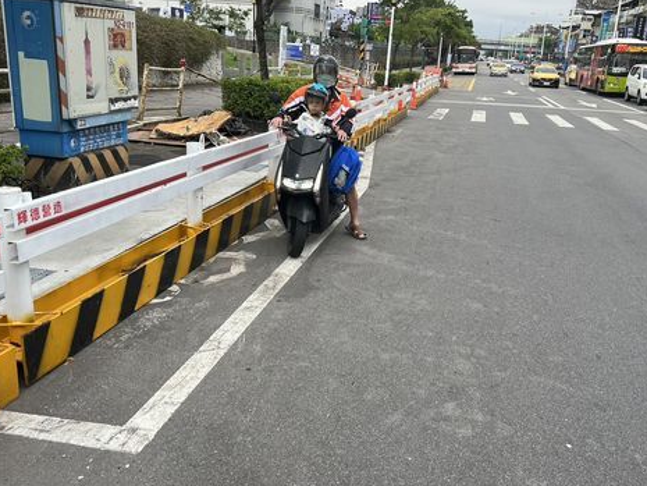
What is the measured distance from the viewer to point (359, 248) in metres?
6.02

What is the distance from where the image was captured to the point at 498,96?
30.7 meters

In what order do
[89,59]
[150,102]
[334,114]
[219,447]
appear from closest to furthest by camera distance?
[219,447] → [334,114] → [89,59] → [150,102]

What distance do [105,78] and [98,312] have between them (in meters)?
4.08

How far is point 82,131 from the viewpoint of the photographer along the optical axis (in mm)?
7084

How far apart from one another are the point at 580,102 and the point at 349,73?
1370cm

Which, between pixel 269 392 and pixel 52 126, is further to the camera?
pixel 52 126

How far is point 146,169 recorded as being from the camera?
466 centimetres

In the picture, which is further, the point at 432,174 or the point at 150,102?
the point at 150,102

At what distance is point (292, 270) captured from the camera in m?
5.32

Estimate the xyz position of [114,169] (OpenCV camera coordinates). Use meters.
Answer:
(-2.46, -0.87, 7.60)

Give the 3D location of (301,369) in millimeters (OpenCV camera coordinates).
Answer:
(-127, 737, 3713)

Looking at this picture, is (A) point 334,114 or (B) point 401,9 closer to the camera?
(A) point 334,114

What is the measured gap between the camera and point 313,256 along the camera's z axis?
18.8ft

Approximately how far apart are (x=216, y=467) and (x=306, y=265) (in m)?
2.76

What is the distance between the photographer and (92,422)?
3.16 metres

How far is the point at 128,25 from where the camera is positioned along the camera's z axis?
7.63 m

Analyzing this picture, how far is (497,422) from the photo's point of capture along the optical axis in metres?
3.22

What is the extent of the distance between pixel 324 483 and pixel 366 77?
105 ft

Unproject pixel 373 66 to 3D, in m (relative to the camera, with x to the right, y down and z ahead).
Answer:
(3.06, -10.75, 38.15)

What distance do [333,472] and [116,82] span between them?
596 cm

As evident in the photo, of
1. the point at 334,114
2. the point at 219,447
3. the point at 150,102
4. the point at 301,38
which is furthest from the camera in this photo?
the point at 301,38

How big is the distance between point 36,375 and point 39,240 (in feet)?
2.40
